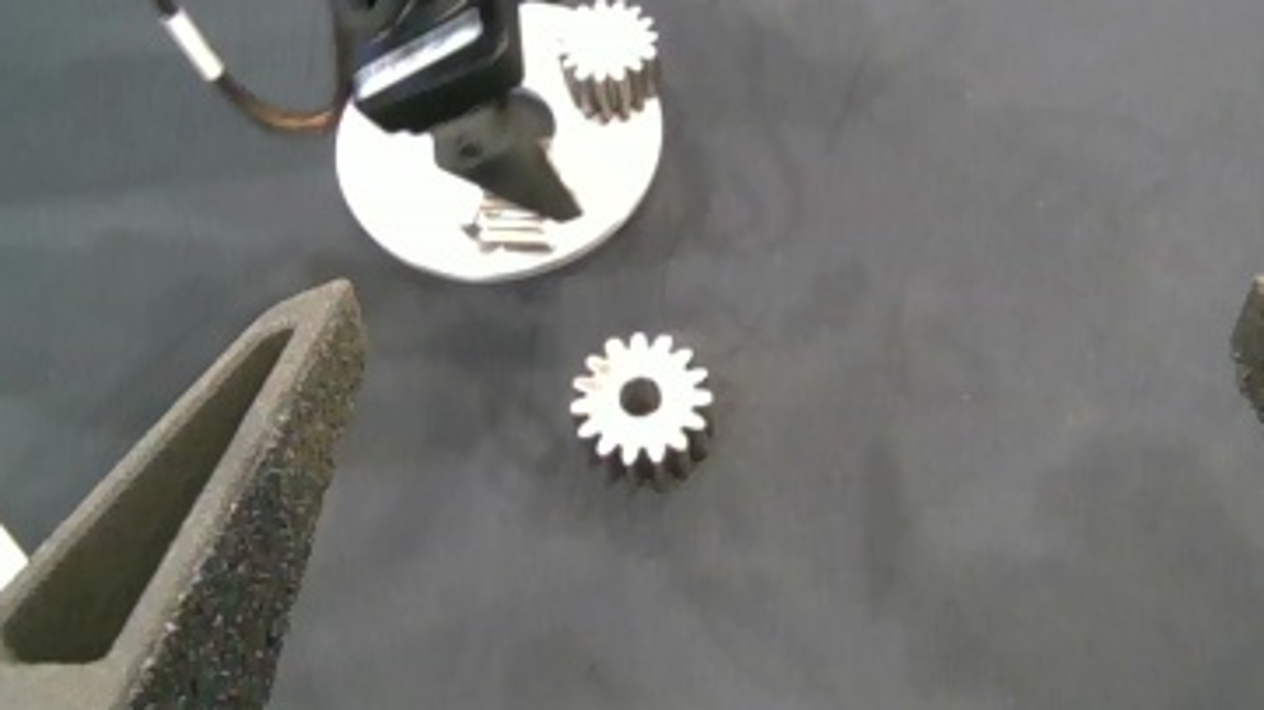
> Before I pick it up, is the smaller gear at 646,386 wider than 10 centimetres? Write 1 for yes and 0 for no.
0
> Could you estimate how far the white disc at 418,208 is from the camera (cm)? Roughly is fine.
47 centimetres
